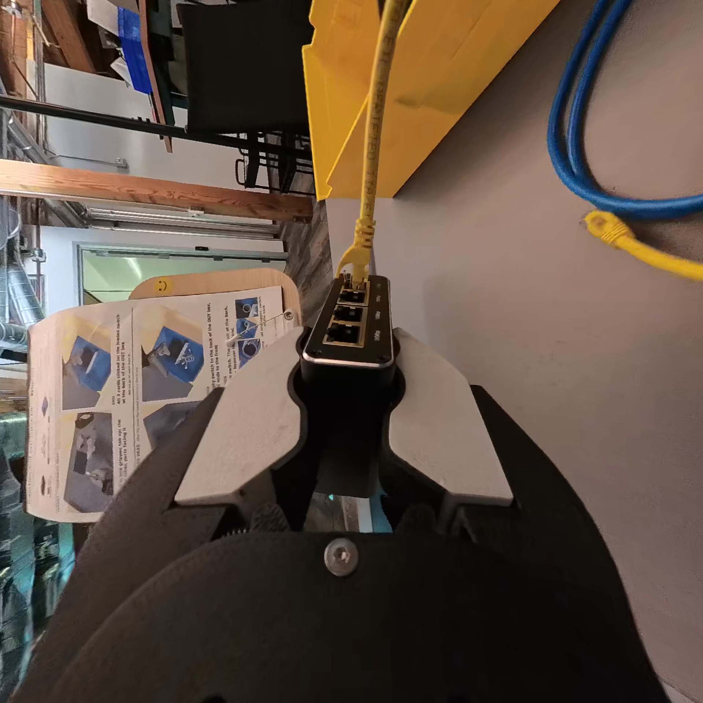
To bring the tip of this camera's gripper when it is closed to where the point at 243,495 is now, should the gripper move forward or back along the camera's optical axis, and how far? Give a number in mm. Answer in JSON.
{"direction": "back", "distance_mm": 81}

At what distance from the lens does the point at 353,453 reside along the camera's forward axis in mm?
102

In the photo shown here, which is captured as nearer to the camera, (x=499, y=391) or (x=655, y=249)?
(x=655, y=249)

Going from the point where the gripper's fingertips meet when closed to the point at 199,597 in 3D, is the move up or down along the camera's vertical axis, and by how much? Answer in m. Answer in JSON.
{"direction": "down", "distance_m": 0.047}

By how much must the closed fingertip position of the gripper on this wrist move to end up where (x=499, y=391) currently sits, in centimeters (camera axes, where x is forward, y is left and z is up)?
(11.7, -13.1, -4.5)

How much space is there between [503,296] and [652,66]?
0.145 metres

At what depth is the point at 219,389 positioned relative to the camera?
3.61 inches

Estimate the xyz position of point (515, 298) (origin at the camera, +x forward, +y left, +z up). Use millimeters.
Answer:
(241, -134, 43)

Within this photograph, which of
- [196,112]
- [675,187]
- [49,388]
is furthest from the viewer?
[196,112]

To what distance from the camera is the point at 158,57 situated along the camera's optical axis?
171.6 centimetres

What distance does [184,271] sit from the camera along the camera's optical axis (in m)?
4.118

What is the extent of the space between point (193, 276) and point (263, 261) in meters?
4.174

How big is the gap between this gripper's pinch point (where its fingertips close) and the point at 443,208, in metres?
0.239

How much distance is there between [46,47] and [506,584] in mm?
7547

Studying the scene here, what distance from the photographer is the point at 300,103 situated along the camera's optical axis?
2.558 feet

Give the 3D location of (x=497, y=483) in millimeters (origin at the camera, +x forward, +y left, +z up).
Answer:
(65, -32, -29)

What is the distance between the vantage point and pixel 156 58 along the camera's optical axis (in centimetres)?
170.2

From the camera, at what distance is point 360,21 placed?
0.353 meters

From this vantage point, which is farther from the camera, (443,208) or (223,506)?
(443,208)

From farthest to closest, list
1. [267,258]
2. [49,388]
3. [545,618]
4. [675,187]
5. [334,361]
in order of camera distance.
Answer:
[267,258], [49,388], [675,187], [334,361], [545,618]

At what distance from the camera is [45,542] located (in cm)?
306.5

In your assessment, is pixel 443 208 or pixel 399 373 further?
pixel 443 208

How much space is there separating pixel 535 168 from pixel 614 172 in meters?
0.056

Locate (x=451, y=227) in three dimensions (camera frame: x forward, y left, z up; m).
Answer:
(0.302, -0.102, 0.127)

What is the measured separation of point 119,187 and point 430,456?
328.1 cm

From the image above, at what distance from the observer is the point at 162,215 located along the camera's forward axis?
13.356 feet

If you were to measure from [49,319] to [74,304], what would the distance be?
3.851 metres
